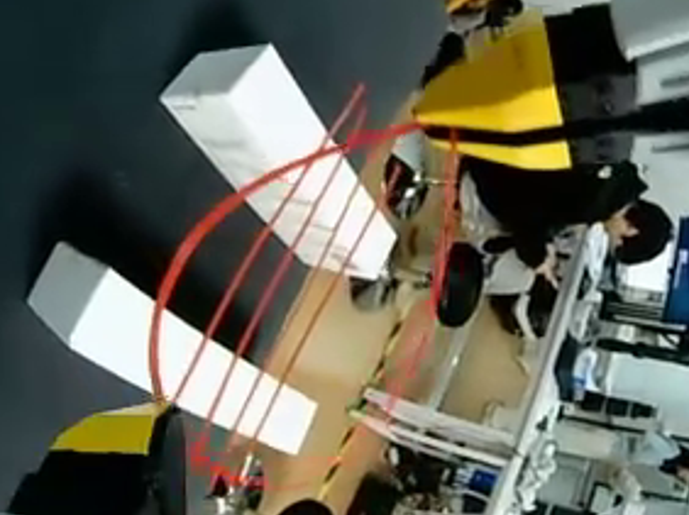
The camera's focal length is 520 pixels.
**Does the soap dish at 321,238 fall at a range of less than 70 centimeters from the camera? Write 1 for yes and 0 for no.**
not in frame

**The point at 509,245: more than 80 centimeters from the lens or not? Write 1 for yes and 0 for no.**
1

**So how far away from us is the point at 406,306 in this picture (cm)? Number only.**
240

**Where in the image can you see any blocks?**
282,147

